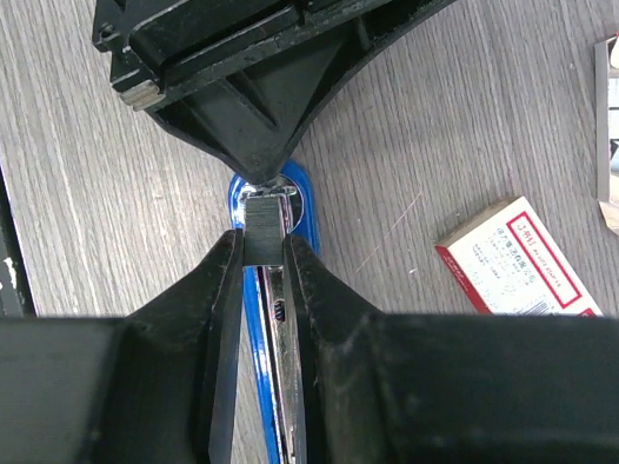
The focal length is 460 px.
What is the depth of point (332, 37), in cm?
13.2
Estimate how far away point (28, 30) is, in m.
0.207
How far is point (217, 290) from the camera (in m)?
0.094
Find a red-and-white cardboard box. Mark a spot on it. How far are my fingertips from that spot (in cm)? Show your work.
Where the fingertips would meet: pixel (263, 242), depth ≈ 14.9 cm
Red-and-white cardboard box: pixel (503, 254), depth ≈ 18.6 cm
Ahead = object depth − fingertip depth = 18.6 − 14.9 = 3.7 cm
Right of the fingertips ≈ 9.7 cm
Down from the fingertips ≈ 1.0 cm
Distance = √(ahead² + right² + down²) = √(3.7² + 9.7² + 1.0²) = 10.4 cm
